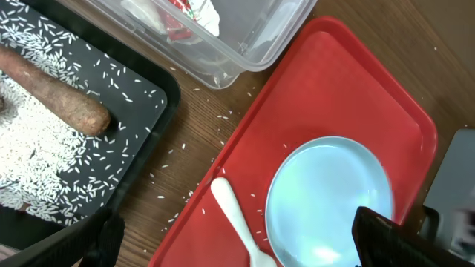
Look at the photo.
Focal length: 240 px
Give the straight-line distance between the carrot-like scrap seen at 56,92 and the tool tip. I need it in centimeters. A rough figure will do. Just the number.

21

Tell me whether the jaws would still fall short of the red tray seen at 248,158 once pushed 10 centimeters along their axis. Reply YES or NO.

YES

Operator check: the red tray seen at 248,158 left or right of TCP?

right

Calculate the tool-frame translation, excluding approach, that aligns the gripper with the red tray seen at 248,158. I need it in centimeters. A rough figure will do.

right by 1, down by 8

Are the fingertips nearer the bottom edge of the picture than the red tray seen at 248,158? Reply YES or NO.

YES

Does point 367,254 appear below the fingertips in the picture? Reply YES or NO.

YES

